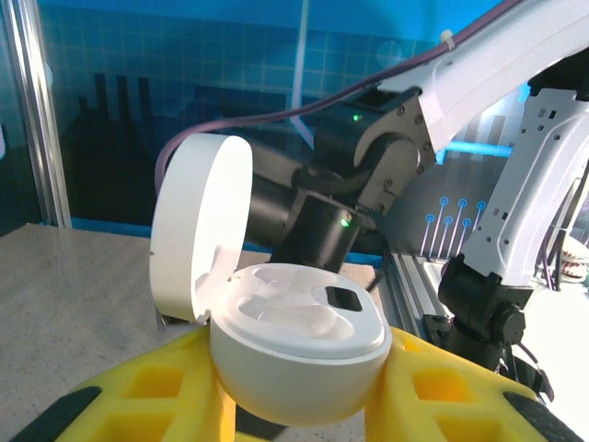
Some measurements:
Camera distance of the surface at 214,32?
(1) 0.625 m
(2) 0.375 m
(3) 1.041 m
=> (1)
Camera distance of the surface at 18,19?
(1) 0.436 m
(2) 0.617 m
=> (2)
Camera distance of the surface at 397,51?
(1) 0.887 m
(2) 0.609 m
(3) 0.418 m
(4) 0.287 m
=> (2)
Camera distance of the surface at 216,16?
(1) 0.349 m
(2) 0.614 m
=> (2)
